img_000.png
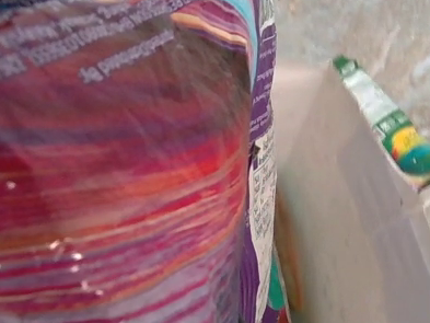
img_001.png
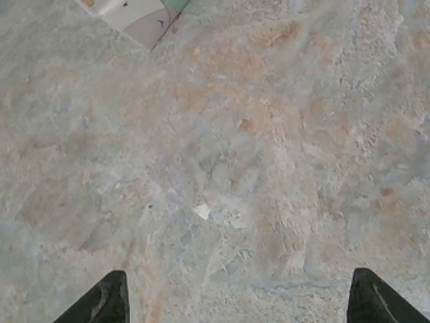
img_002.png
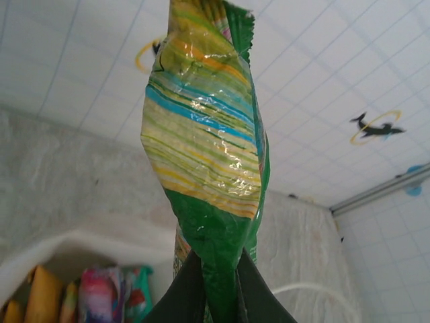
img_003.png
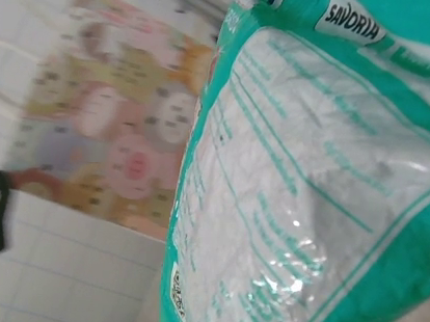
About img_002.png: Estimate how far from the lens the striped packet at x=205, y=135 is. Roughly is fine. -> Approx. 8 centimeters.
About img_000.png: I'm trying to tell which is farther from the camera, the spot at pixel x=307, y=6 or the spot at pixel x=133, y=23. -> The spot at pixel x=307, y=6.
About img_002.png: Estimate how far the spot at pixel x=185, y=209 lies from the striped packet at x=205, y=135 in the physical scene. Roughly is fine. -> Approx. 2 centimeters.
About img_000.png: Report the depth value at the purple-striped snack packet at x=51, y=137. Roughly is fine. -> Approx. 5 centimeters.
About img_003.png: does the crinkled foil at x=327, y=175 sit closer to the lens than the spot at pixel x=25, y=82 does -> Yes.
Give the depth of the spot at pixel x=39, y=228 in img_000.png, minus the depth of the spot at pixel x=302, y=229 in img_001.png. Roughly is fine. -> -18 centimeters.
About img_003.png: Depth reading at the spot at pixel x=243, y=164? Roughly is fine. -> Approx. 8 centimeters.
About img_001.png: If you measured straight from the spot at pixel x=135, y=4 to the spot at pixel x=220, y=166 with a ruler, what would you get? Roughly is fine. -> Approx. 13 centimeters.
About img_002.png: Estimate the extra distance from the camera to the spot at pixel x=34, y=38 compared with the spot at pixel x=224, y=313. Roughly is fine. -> Approx. 31 centimeters.
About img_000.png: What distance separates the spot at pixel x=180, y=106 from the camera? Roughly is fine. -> Approx. 7 centimeters.
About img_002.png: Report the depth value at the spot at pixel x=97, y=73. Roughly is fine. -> Approx. 45 centimeters.
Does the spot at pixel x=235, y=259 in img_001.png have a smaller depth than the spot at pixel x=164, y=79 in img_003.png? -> Yes.
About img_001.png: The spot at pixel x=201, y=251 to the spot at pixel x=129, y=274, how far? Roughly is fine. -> Approx. 6 centimeters.
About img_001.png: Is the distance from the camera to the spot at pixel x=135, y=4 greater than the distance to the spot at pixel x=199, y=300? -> Yes.
